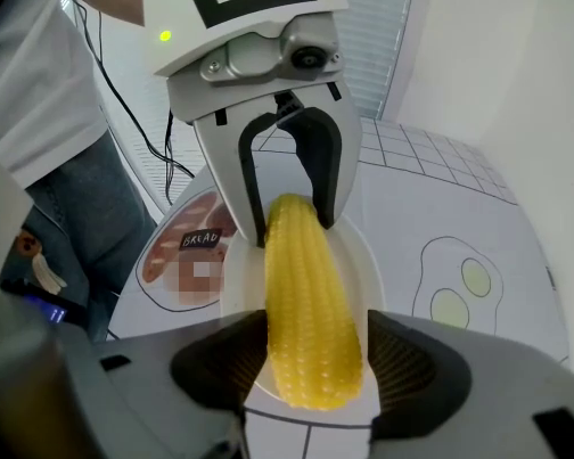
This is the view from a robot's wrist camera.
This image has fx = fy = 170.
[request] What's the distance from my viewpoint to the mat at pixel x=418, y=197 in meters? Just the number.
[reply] 0.18
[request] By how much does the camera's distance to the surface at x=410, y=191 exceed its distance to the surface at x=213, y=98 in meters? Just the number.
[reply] 0.11
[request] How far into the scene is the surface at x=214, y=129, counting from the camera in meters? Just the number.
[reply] 0.09
